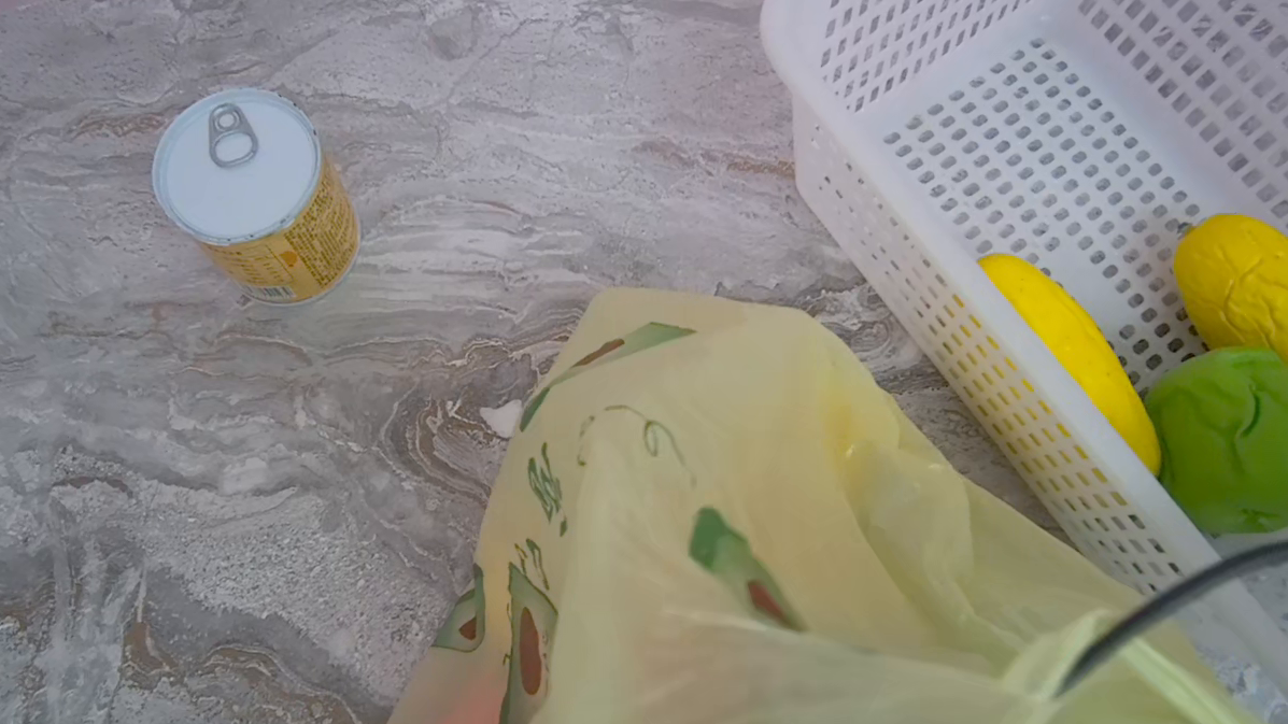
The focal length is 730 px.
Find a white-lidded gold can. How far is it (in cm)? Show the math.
Location: (248, 184)
Endpoints: (206, 251), (317, 139)
Size in the image = √((317 - 206)² + (251 - 139)²) = 158 px
Real size ≈ 6.9 cm
Distance = focal length · real size / size in the image = 730 · 6.9 / 158 = 31.9 cm
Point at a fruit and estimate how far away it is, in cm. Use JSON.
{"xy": [1267, 296], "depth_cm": 33.5}
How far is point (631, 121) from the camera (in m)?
0.41
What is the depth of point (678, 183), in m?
0.40
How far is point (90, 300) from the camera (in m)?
0.38
